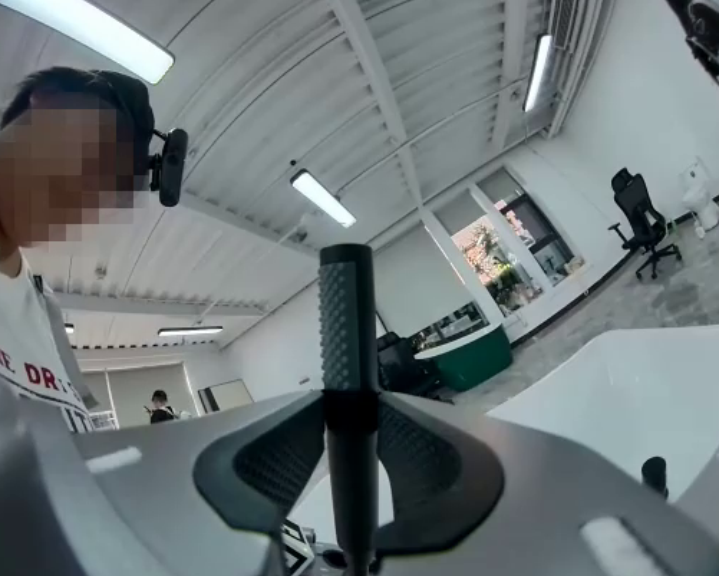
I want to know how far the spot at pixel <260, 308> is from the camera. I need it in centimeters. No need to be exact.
The camera is 425 cm from the spot at pixel <260, 308>.
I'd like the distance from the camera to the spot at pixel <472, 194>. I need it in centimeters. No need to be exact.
Roughly 324 cm from the viewpoint.
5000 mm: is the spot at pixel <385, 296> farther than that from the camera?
No
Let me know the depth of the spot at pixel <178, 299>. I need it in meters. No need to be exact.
Its depth is about 2.61 m.
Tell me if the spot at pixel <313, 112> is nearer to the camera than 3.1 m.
Yes
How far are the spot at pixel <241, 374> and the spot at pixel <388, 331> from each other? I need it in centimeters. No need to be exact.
roughly 361 cm
